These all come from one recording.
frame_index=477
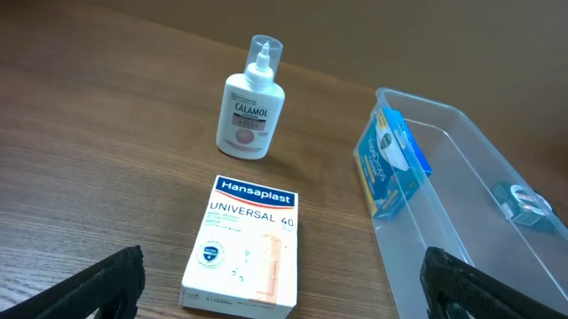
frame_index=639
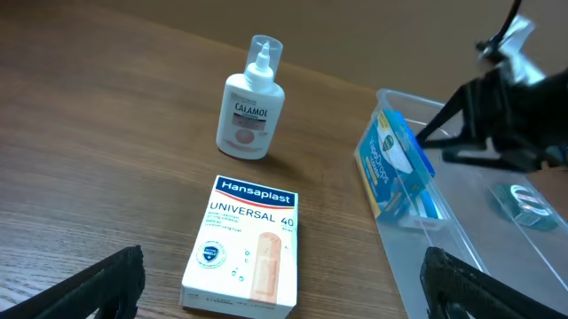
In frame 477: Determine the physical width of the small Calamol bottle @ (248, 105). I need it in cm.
About 6.2 cm.
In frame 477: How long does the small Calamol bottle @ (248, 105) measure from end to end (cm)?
About 13.9 cm.
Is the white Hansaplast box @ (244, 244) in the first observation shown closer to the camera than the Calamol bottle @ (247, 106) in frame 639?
Yes.
